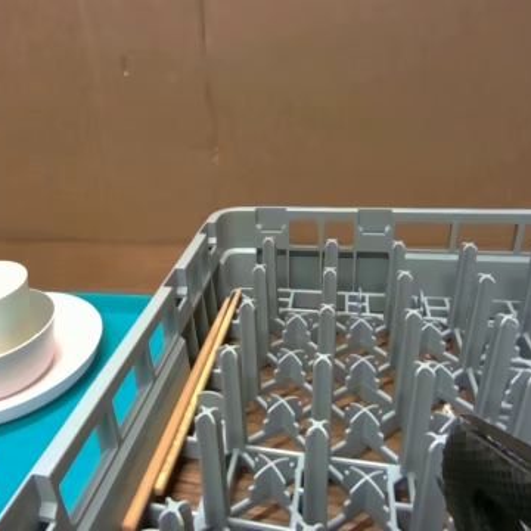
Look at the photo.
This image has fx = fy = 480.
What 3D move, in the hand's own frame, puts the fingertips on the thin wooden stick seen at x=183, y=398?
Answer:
23 millimetres left; 155 millimetres down; 194 millimetres forward
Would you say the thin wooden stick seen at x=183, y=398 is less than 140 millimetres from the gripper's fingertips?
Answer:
no
